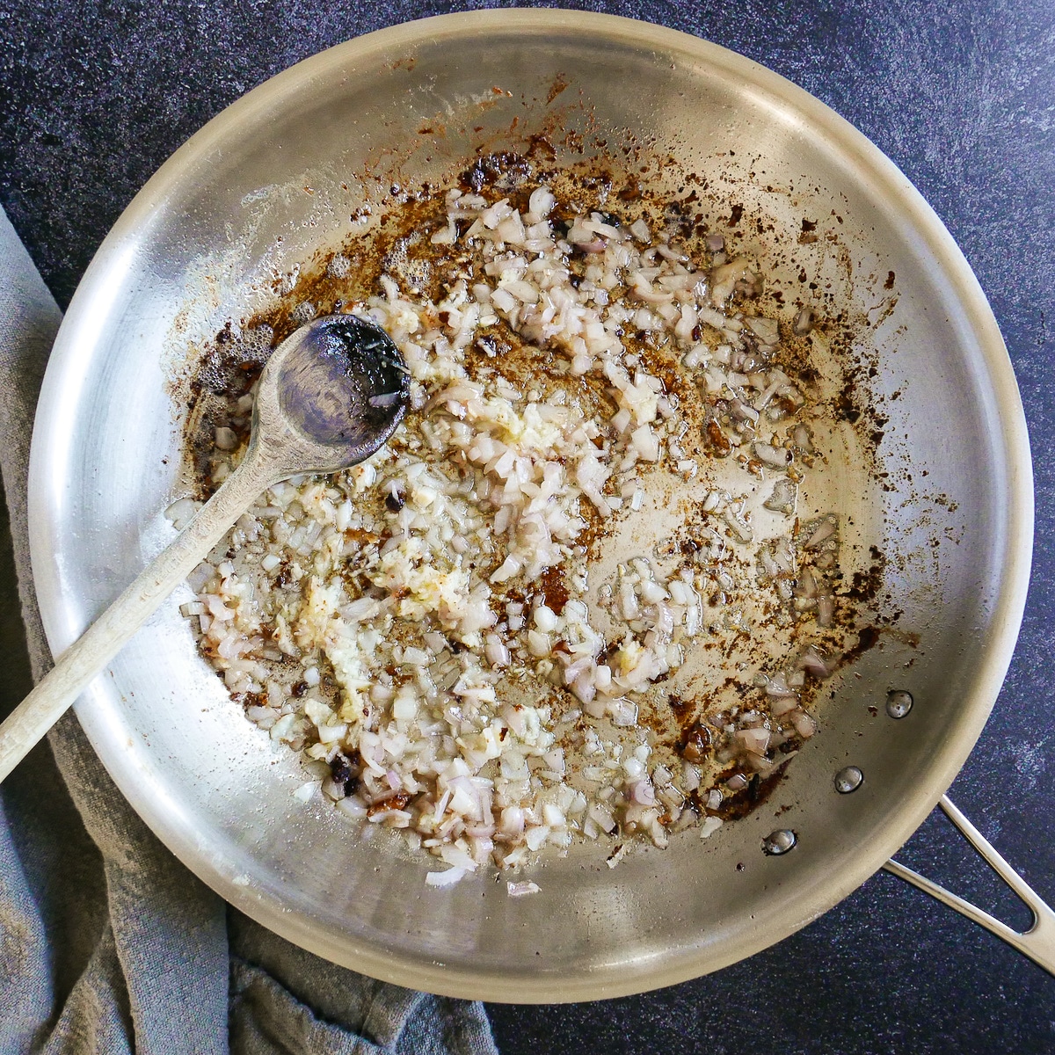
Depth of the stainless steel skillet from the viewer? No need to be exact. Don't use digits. Three hundred fifty-four millimetres.
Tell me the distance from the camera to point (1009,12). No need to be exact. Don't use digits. Three hundred sixty-six millimetres.
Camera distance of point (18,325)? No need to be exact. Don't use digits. Three hundred thirty-two millimetres.
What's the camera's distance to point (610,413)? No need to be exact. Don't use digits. Three hundred sixty-five millimetres.
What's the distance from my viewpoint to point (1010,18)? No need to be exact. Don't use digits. Three hundred sixty-seven millimetres.
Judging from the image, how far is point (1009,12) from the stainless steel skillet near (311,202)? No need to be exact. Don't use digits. Two hundred forty-seven millimetres.
